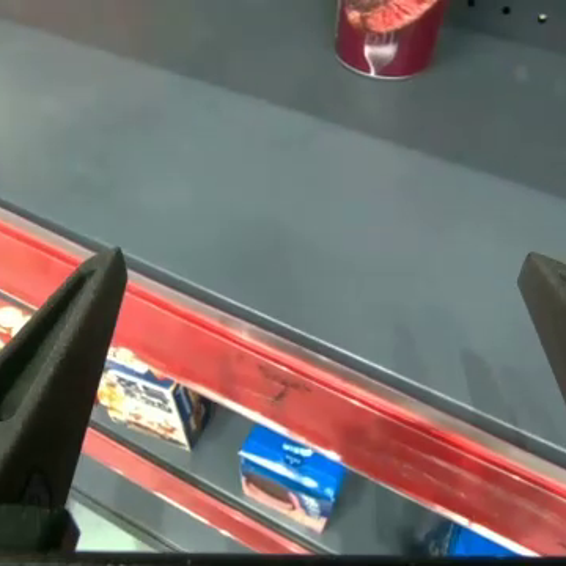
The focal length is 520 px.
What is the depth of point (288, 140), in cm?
25.8
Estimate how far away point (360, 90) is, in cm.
28.6
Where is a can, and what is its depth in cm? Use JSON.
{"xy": [389, 29], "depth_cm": 28.1}
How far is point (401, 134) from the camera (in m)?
0.263
